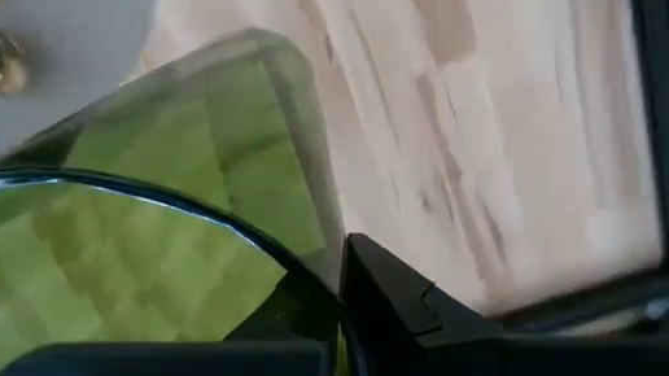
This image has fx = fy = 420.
> Can you tell how far the spot at pixel (602, 170) is from the camera? A rough figure will do. Tell me briefly.
Its depth is about 320 millimeters.
> Between the spot at pixel (514, 30) and the spot at pixel (654, 302), how far is it? A rough figure will do. Tell me briefly.
My estimate is 244 millimeters.
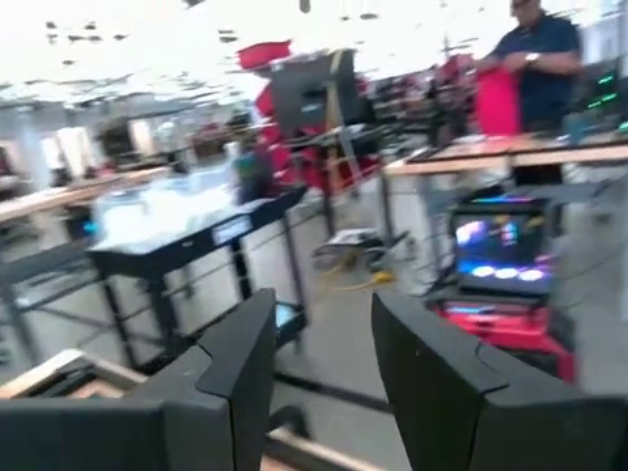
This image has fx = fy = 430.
> Can you tell how far the spot at pixel (461, 292) is from the camera? A rough figure will do. Tell me briefly.
Its depth is about 2587 millimeters.
> Between the spot at pixel (251, 257) and the spot at pixel (177, 124), how far is it? A rough figure will do. Tell me briefly.
My estimate is 2035 millimeters.
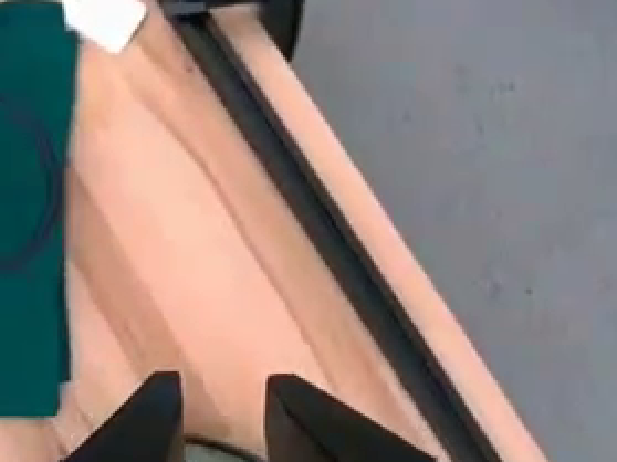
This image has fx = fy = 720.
> Can you tell how far the spot at pixel (480, 279) is from the camera? A rough figure will do. Tell me briefly.
Its depth is about 1271 millimeters.
> Between the spot at pixel (456, 231) and the spot at pixel (71, 140), how far is it? A rough figure will do. Tell me briefly.
My estimate is 945 millimeters.
